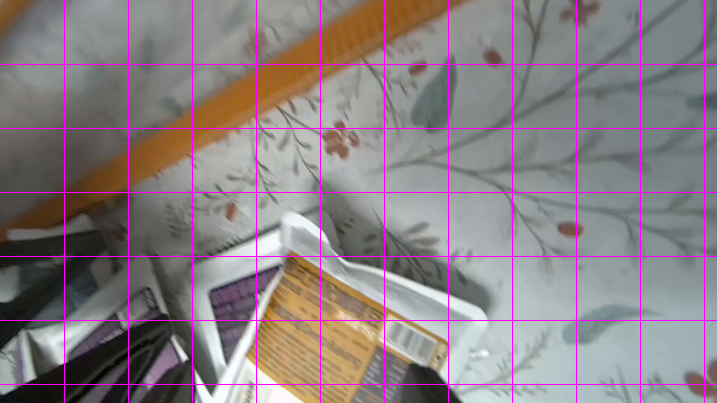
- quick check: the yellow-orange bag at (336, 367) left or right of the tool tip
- right
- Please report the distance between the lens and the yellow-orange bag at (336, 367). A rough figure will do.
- approx. 17 centimeters
